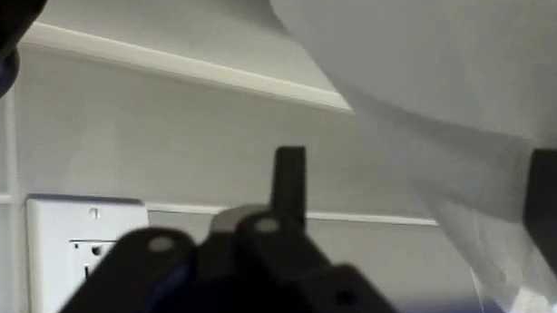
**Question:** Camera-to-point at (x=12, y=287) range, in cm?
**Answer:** 33.2

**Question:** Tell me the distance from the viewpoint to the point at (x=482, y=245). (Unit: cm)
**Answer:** 17.7

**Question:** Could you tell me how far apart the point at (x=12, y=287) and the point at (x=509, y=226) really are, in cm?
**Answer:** 25.3

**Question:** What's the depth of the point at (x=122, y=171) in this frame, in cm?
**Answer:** 39.8

